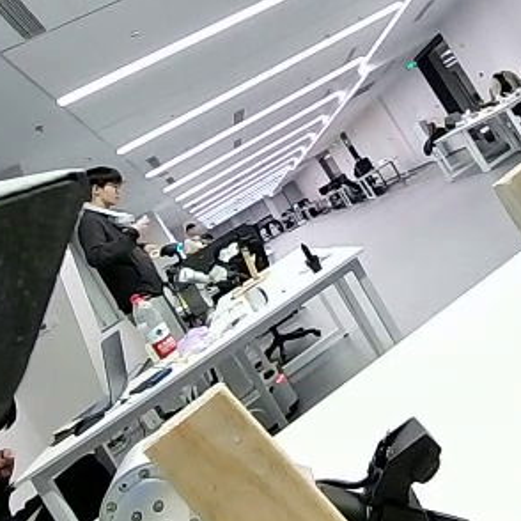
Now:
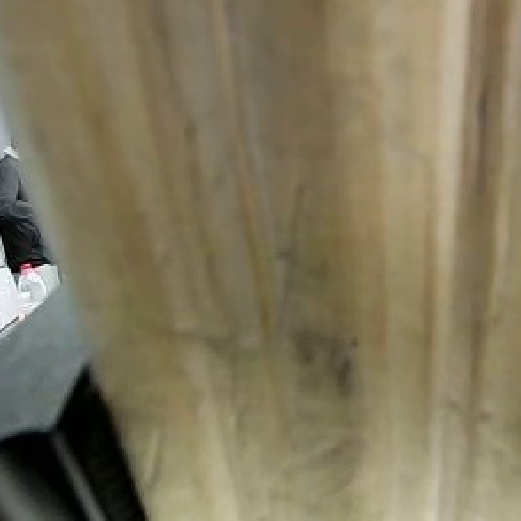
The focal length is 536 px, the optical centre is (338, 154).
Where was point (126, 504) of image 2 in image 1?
out of view
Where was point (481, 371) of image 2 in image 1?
out of view
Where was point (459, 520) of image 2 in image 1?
out of view
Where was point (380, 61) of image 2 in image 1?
out of view
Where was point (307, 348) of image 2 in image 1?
out of view
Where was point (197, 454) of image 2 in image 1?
out of view
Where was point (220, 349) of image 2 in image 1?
out of view
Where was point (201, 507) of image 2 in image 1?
out of view
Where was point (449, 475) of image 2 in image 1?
out of view
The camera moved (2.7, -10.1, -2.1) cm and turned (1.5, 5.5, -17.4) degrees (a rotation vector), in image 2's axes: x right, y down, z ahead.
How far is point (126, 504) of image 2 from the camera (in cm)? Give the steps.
Same point in image 1: out of view, so can't triangulate
Depth by eye ≈ 6.2 cm
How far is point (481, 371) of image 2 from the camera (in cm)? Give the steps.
Same point in image 1: out of view, so can't triangulate
Depth by eye ≈ 5.8 cm
